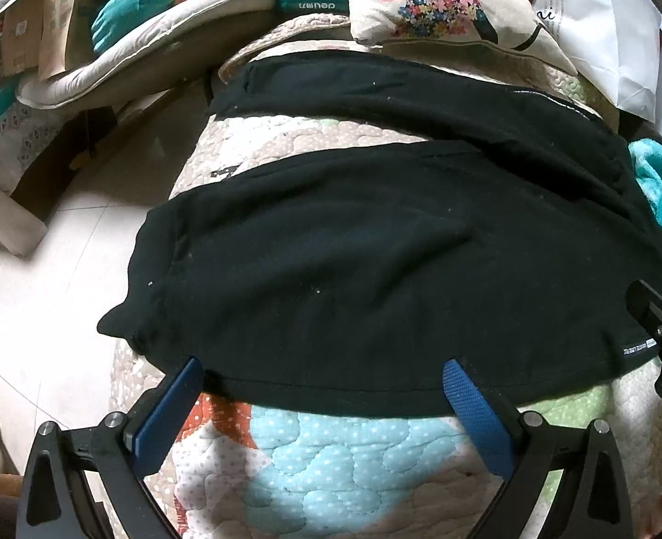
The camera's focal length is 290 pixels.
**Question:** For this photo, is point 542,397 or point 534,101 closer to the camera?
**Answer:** point 542,397

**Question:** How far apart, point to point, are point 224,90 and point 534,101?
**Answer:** ~351mm

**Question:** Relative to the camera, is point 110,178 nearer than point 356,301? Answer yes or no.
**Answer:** no

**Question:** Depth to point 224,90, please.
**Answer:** ~245mm

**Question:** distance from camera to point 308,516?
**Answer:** ~86mm

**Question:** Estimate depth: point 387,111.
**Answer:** ~200mm

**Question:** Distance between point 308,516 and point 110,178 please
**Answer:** ~1009mm

